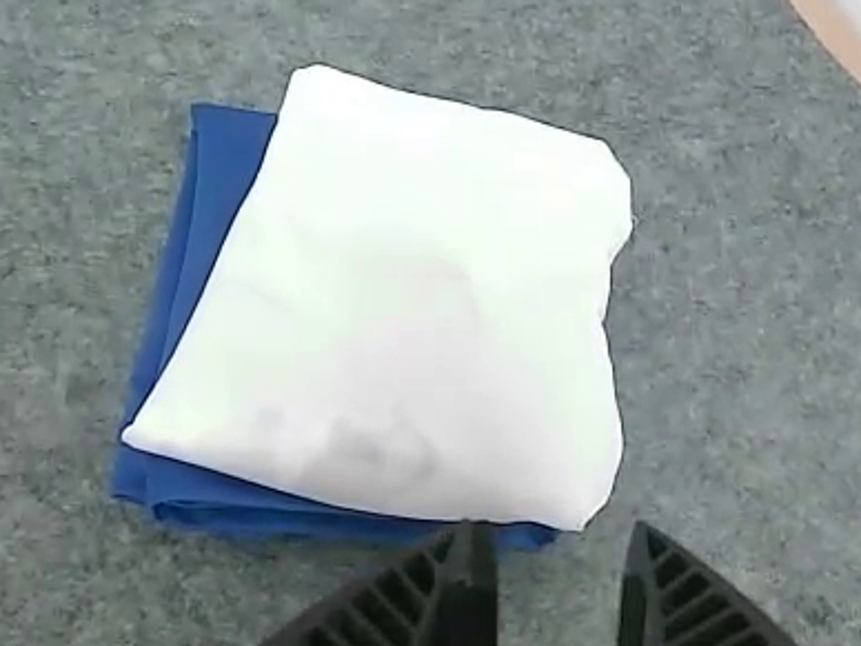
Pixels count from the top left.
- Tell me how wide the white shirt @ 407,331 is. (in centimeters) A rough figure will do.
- roughly 12 cm
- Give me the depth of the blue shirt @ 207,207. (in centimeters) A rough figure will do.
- Close to 31 cm.
